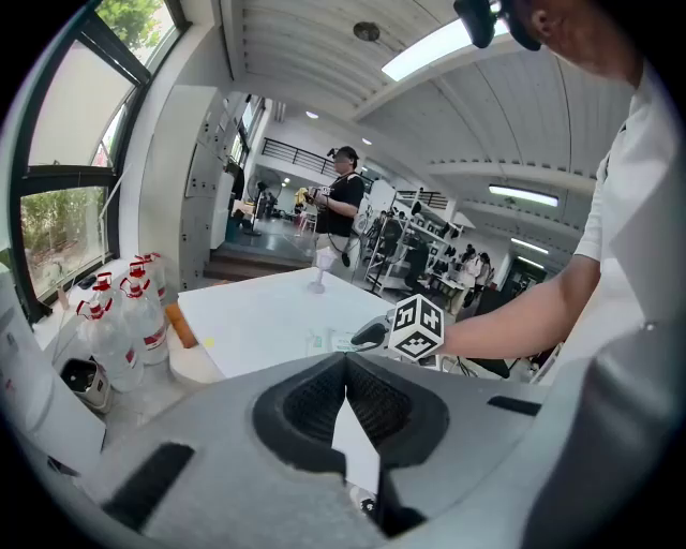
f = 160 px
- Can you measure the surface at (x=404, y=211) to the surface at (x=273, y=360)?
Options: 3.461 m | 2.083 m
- 3.461 m
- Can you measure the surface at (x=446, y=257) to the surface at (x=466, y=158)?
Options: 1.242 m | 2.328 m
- 2.328 m
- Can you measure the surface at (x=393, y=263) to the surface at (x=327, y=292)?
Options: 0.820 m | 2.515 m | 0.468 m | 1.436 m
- 2.515 m
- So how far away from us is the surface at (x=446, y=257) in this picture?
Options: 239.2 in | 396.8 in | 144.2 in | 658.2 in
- 144.2 in
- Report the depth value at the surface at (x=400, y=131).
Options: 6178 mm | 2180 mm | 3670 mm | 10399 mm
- 2180 mm
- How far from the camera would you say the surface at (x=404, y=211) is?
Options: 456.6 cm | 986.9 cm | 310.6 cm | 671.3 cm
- 310.6 cm
